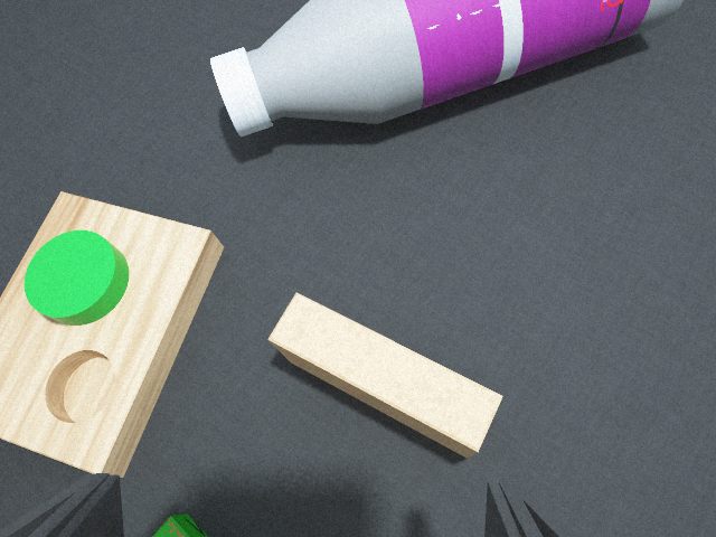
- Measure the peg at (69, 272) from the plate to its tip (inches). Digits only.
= 0.4
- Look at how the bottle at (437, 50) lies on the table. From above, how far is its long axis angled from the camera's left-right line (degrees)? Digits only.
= 19
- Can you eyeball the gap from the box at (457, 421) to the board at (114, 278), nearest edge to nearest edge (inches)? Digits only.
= 1.6
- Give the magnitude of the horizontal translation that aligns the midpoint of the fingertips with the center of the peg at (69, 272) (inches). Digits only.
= 4.8
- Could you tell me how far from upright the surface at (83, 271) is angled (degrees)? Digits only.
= 90
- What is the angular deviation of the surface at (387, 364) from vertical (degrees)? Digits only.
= 90
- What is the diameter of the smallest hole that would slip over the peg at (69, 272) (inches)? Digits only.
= 1.3
